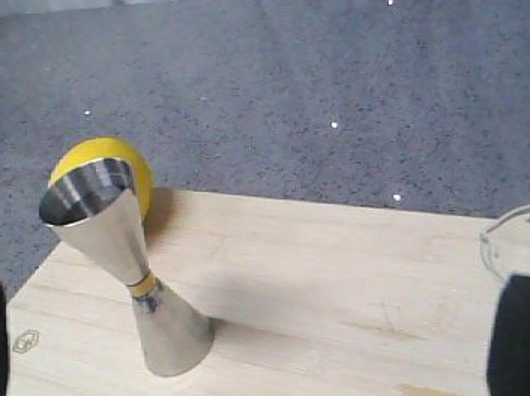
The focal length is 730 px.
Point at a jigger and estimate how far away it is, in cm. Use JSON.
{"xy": [90, 204], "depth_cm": 34.7}
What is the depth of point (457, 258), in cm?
38.7
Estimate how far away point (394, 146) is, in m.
0.51
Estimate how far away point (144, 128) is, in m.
0.65
